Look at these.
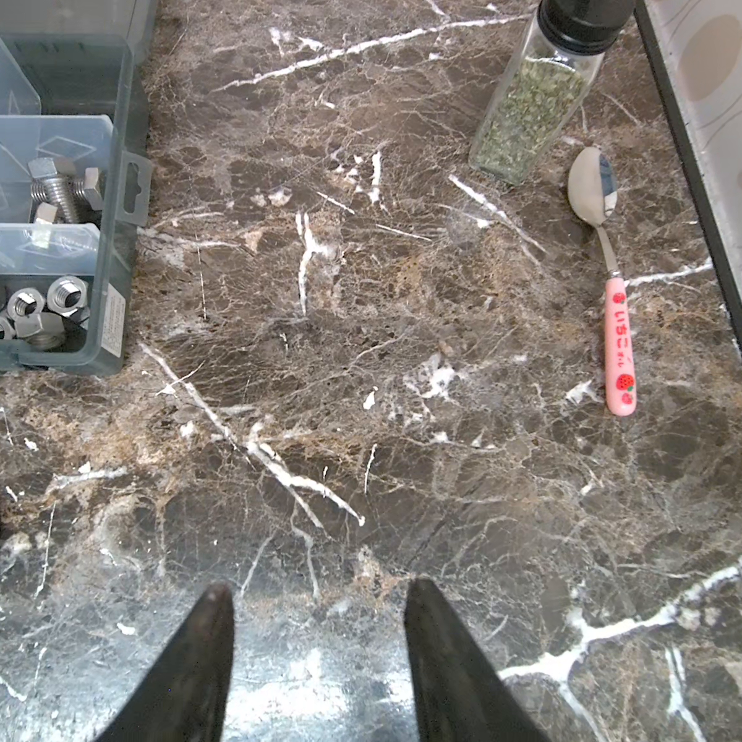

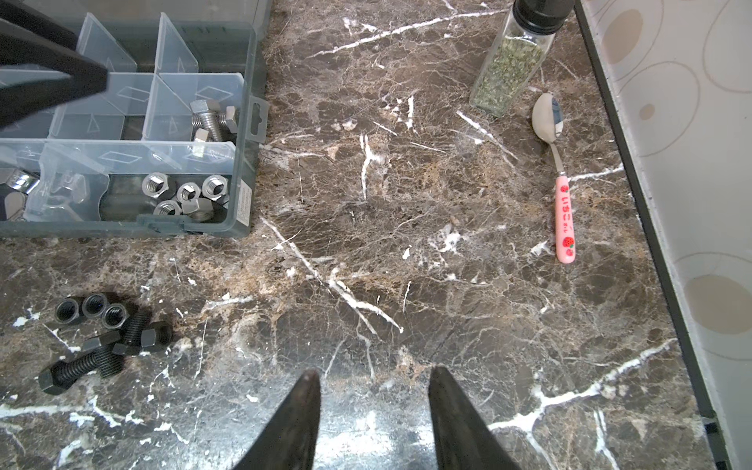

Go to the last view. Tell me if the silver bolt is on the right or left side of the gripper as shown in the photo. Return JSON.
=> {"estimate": "left"}
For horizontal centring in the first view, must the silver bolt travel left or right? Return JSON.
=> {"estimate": "right"}
